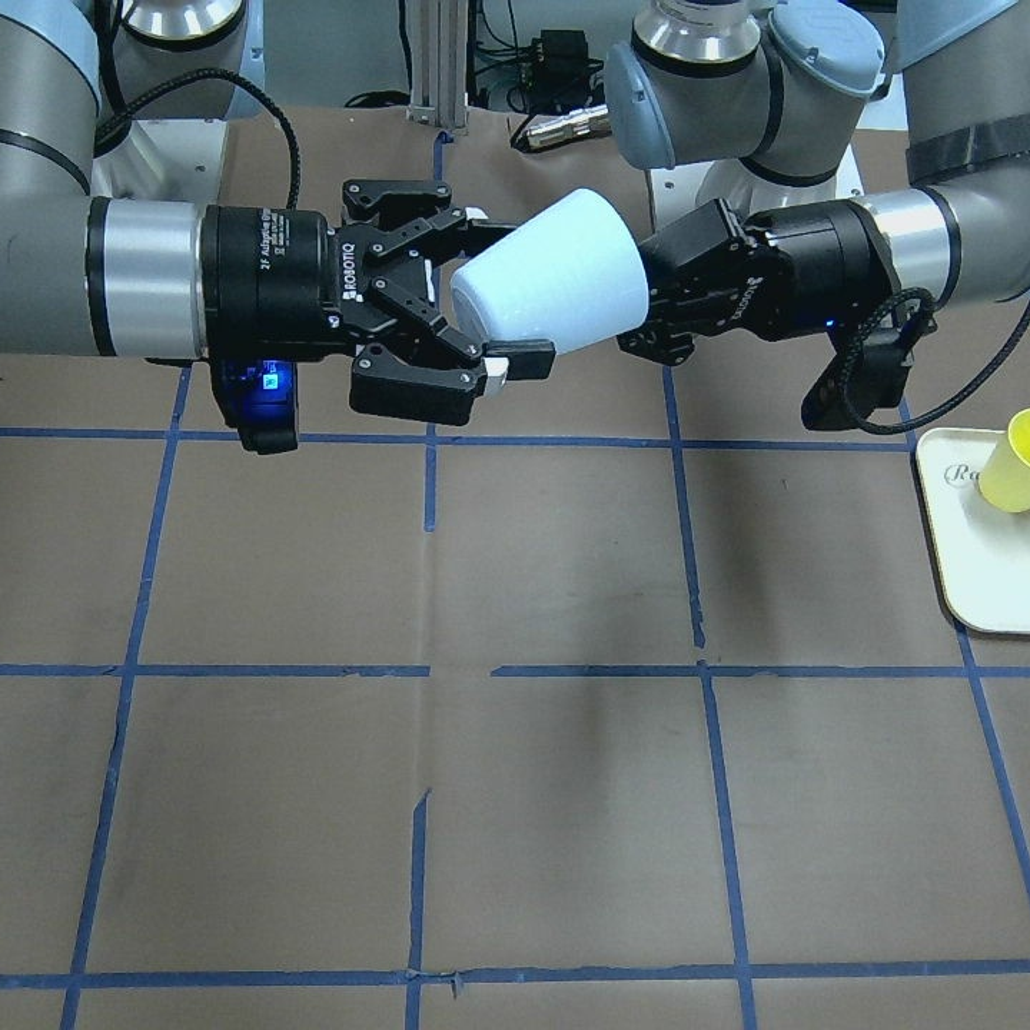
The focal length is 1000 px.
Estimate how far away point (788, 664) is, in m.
0.87
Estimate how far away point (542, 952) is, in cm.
74.5
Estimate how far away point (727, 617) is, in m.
0.90
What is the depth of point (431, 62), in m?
1.12
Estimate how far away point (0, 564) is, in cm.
88.1
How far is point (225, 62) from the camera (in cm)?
91.0
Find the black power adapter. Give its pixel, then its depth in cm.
(560, 75), 222.2 cm
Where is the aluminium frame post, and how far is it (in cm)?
(438, 29), 109.4 cm
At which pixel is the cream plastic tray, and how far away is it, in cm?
(999, 572), 91.8 cm
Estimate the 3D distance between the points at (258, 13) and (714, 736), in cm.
77.0
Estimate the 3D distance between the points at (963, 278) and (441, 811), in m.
0.53
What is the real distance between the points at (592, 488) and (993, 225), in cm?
44.9
